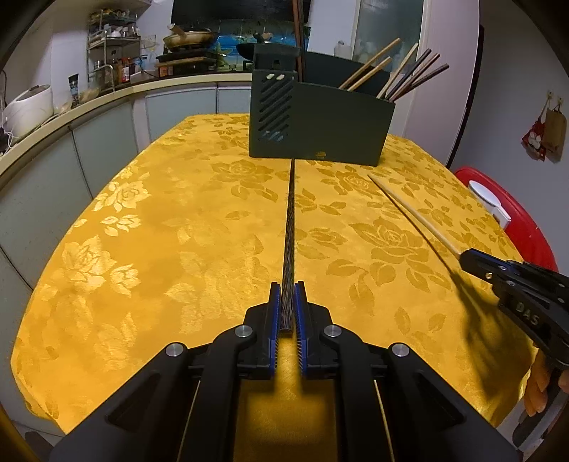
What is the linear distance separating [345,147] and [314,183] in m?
0.099

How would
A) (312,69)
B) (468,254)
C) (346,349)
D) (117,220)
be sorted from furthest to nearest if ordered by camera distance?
1. (312,69)
2. (117,220)
3. (468,254)
4. (346,349)

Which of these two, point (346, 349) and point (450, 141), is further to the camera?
point (450, 141)

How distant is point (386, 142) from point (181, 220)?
0.500m

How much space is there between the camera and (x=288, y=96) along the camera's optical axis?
240 millimetres

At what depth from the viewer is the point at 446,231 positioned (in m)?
0.221

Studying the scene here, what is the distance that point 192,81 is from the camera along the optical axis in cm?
73.0

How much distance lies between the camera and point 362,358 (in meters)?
0.063

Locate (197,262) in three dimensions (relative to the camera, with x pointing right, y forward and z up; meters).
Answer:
(-0.065, 0.155, -0.019)

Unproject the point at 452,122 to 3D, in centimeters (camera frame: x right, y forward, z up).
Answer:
(74.1, 65.0, 50.1)

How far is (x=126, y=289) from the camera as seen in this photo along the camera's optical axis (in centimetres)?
12.7

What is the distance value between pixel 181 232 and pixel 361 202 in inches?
7.57

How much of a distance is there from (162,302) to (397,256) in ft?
0.638

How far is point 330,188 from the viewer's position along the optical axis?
0.832 ft

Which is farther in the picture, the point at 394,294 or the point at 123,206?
the point at 123,206

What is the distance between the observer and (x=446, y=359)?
10.7 centimetres

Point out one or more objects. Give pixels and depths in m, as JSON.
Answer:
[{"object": "dark utensil holder", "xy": [320, 124], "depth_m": 0.272}, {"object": "dark chopstick", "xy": [290, 231], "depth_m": 0.185}]

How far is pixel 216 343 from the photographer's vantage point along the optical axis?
71 millimetres
